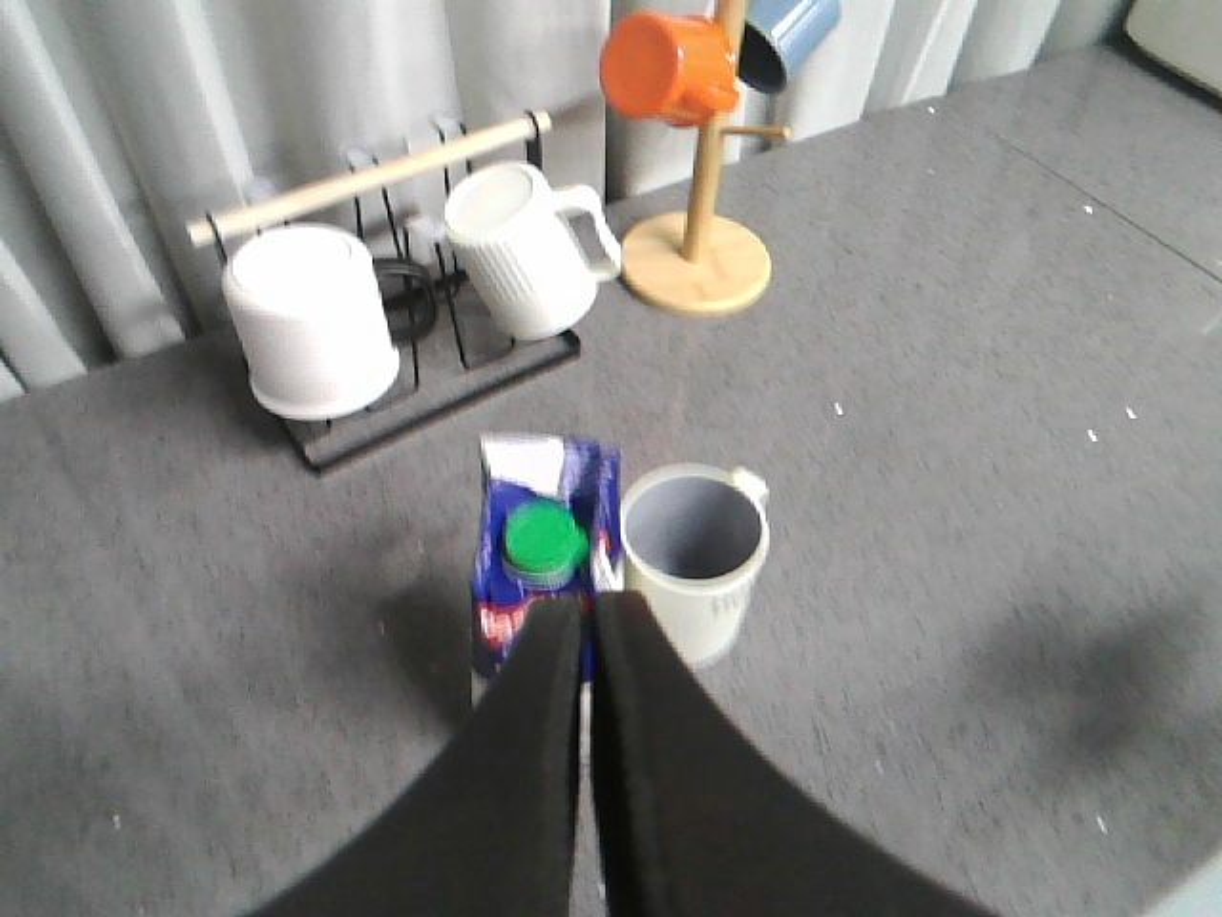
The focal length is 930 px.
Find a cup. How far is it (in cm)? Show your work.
Location: (516, 243)
Edge pixels: (497, 165), (576, 322)
Size in the image = √((576 - 497)² + (322 - 165)²) = 176 px
Actual size ≈ 12.0 cm
Depth = focal length × actual size / size in the image = 930 × 12.0 / 176 = 63.4 cm
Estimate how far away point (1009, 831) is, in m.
0.50
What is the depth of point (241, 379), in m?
0.72
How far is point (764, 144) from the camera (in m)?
0.91
